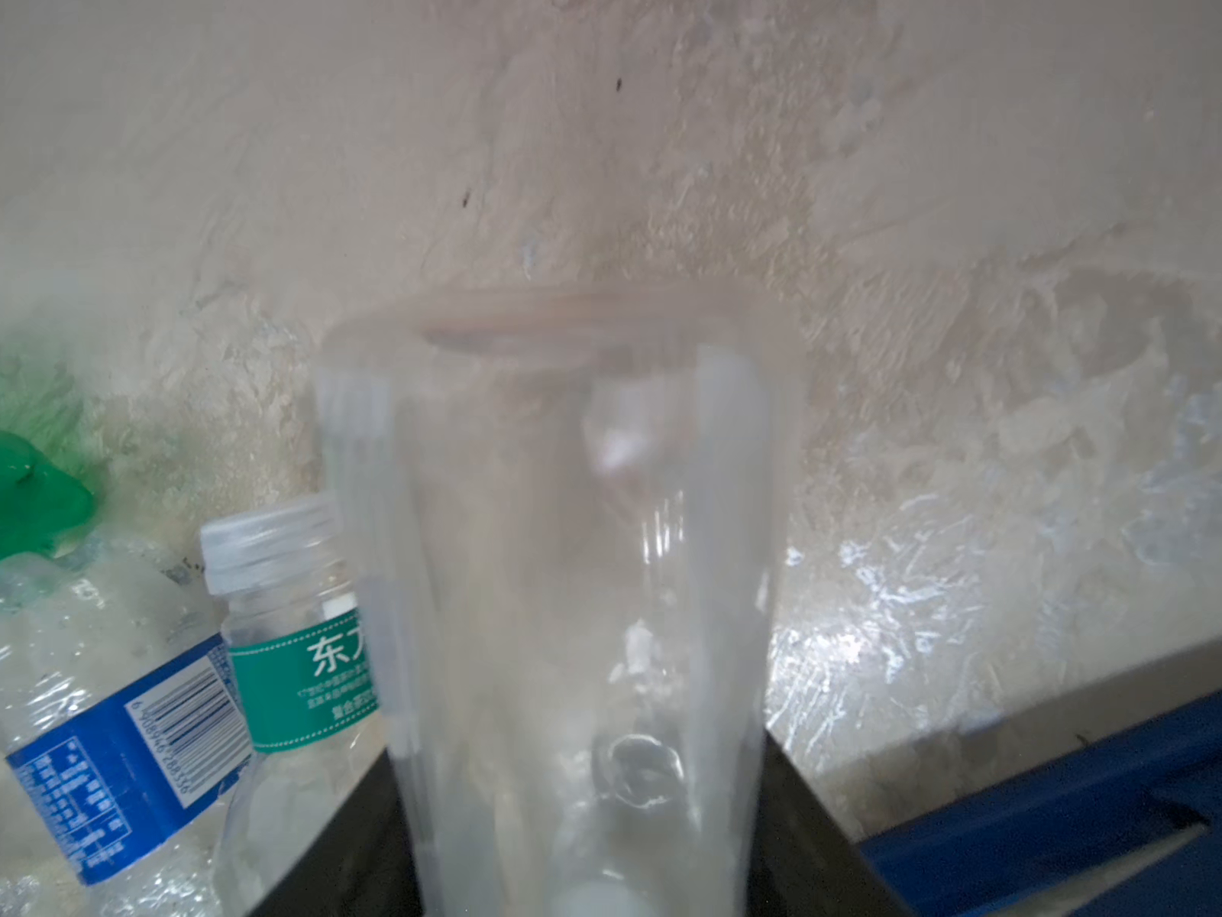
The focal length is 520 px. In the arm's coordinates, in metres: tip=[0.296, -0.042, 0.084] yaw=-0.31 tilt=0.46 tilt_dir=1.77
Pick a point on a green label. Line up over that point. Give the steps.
Green label: at (303, 679)
Going straight down, the gripper lands at: (629, 608)
Offset right in the picture ≈ -0.077 m
Offset up in the picture ≈ -0.006 m
Picture right, in the arm's axes = (cos(yaw), sin(yaw)) = (cos(-0.31), sin(-0.31)) = (0.952, -0.305)
Picture up, in the arm's axes = (-sin(yaw), cos(yaw)) = (0.305, 0.952)
Move = offset right × picture right + offset up × picture up = -0.077 × (0.952, -0.305) + (-0.006) × (0.305, 0.952) = (-0.075, 0.018) m
Target = tip + move = (0.296, -0.042) + (-0.075, 0.018) = (0.221, -0.024) m
Distance to move = √((-0.075)² + 0.018²) = 0.077 m
Lined up before the move (within 0.02 m)? 0.077 ≥ 0.02, so no
